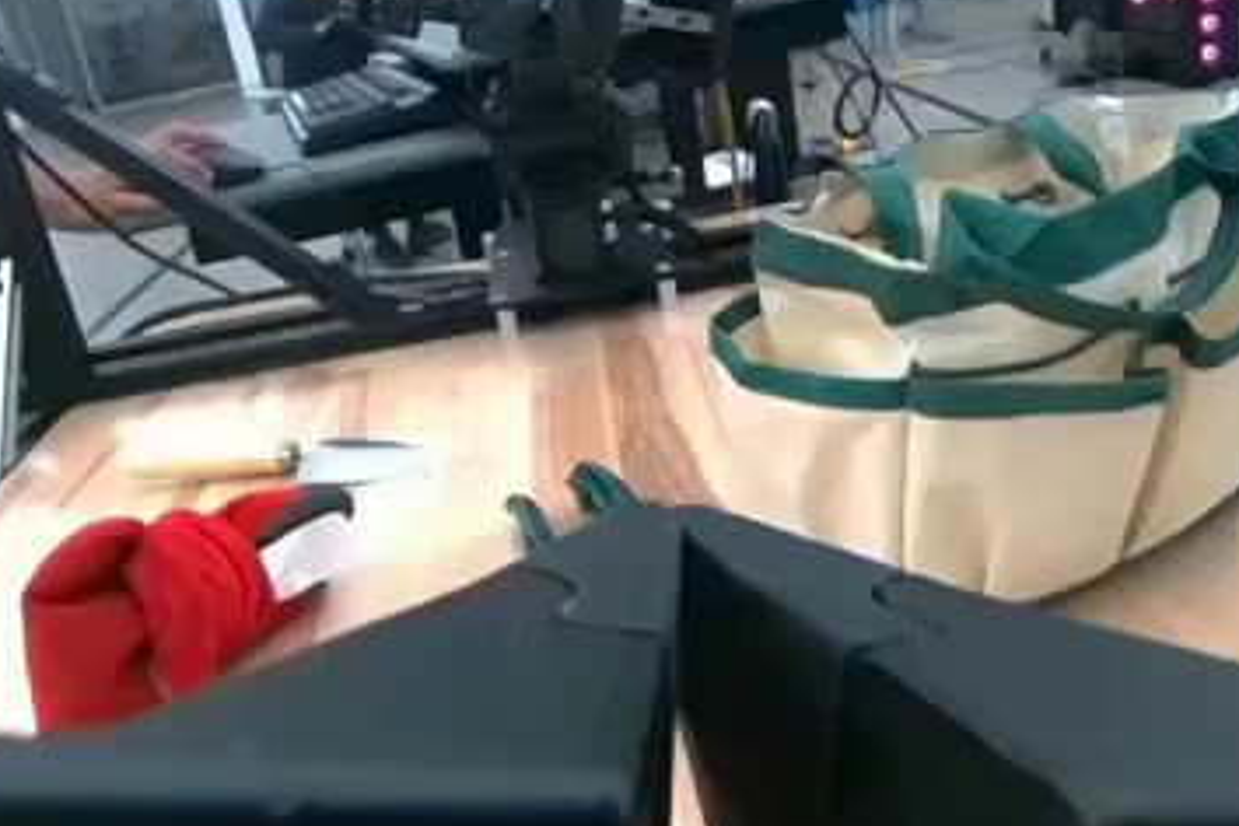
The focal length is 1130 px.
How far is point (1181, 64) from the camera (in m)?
4.65
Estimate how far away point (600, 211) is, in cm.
75.5
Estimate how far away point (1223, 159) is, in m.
0.36
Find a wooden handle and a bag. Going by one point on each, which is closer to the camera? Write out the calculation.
Wooden handle: at (194, 470), depth ≈ 61.8 cm
Bag: at (1002, 351), depth ≈ 31.5 cm
Compare the depths: 31.5 < 61.8
Closer to the camera: bag
